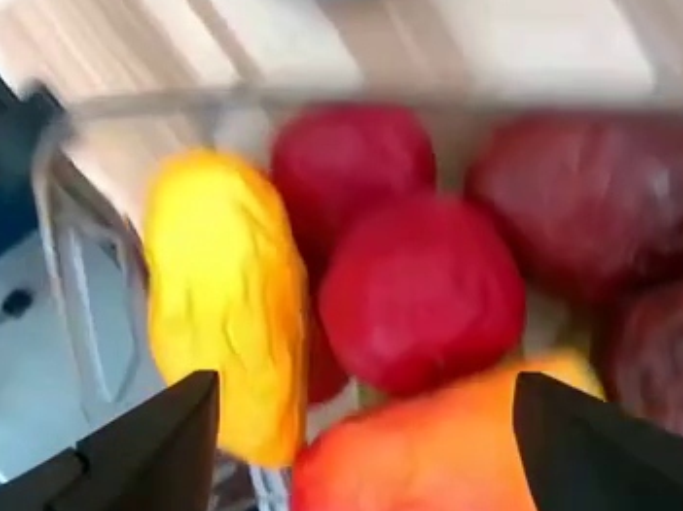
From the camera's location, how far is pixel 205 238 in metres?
0.201

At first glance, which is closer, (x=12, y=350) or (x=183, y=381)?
(x=183, y=381)

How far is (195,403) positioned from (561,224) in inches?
5.92

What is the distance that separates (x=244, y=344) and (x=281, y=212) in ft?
0.149

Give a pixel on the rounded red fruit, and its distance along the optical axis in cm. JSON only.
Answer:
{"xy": [421, 294], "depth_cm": 18.6}

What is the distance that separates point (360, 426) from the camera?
0.195 metres

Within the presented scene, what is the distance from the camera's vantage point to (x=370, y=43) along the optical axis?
25.9cm

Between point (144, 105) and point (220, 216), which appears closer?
point (220, 216)

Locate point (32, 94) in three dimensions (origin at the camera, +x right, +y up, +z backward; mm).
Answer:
(-145, 75, -291)

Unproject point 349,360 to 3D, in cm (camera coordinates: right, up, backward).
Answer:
(0.2, -3.3, -19.4)

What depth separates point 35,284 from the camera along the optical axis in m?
1.324

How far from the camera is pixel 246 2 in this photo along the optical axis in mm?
260

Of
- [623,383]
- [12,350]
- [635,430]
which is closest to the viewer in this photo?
[635,430]

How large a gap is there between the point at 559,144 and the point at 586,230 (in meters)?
0.028

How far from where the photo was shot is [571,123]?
0.670 ft

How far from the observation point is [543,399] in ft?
0.309

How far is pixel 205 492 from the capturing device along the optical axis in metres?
0.093

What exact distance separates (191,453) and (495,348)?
0.124m
